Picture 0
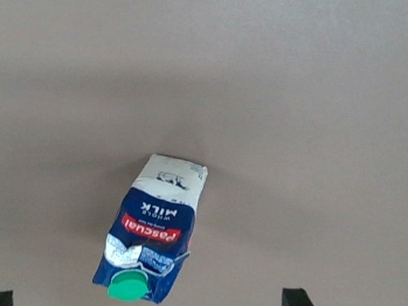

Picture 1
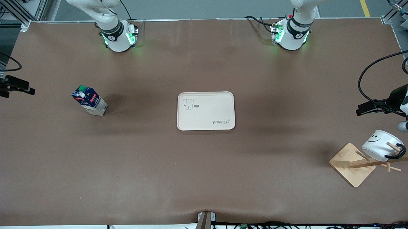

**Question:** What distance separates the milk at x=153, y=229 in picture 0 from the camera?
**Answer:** 42.5 cm

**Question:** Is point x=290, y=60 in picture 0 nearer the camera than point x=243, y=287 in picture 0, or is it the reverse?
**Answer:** Point x=290, y=60 in picture 0

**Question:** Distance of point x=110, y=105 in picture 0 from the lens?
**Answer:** 55.8 cm

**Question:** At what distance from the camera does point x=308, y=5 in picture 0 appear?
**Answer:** 51.6 cm

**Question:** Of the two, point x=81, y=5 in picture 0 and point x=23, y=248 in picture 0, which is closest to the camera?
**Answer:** Point x=81, y=5 in picture 0

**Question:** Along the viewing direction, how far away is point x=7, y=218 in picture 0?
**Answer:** 60.5 cm

